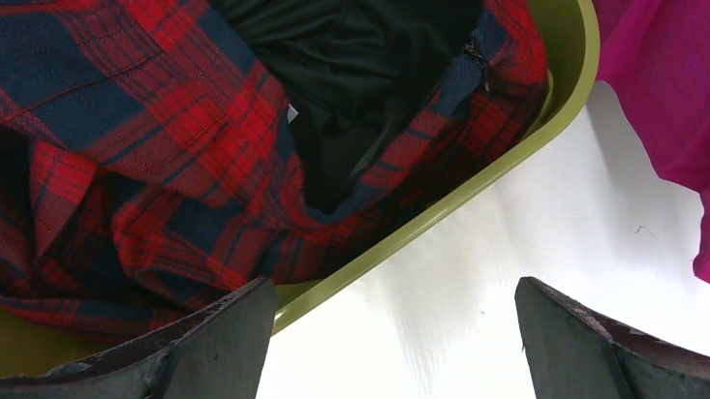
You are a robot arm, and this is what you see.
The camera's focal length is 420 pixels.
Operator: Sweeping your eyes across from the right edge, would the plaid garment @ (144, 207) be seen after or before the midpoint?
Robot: After.
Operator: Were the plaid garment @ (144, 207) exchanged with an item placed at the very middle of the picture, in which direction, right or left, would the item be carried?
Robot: Left.
